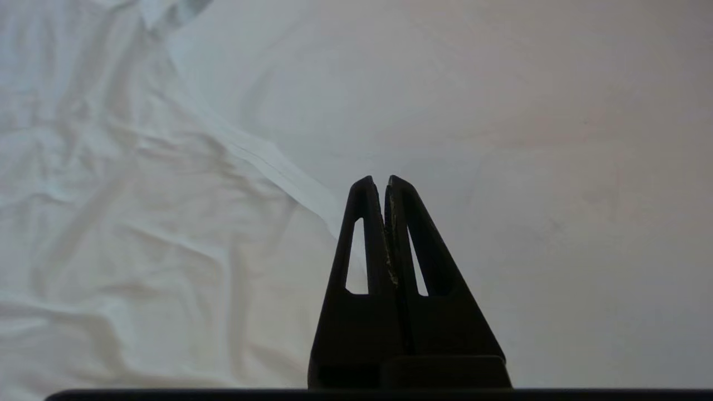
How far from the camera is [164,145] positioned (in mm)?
390

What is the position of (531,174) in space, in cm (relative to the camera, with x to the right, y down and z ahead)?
(18.1, -3.0, 36.7)

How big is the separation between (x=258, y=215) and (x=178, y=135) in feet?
0.452

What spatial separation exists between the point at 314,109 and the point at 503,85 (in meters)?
0.223

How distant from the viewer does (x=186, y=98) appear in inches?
16.35

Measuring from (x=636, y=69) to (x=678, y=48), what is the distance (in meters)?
0.066

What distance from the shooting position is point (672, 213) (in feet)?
1.153

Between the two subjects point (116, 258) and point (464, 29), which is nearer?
point (116, 258)

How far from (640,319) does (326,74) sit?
410 mm

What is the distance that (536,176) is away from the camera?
0.366m

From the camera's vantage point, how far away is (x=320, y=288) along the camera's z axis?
33.0 cm

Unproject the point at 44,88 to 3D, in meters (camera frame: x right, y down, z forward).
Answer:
(-0.377, -0.139, 0.428)

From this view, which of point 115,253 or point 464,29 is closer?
point 115,253

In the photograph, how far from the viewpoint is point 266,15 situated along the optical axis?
0.470m

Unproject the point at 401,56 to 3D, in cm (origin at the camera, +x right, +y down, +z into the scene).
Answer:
(5.6, -18.1, 43.9)

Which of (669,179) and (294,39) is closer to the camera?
(669,179)

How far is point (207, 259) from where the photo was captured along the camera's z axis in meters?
0.339

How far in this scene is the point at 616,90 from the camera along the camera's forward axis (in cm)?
41.6

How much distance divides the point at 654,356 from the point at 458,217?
0.204 m

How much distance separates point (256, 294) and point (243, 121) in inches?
7.73

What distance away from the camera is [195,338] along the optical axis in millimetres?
310
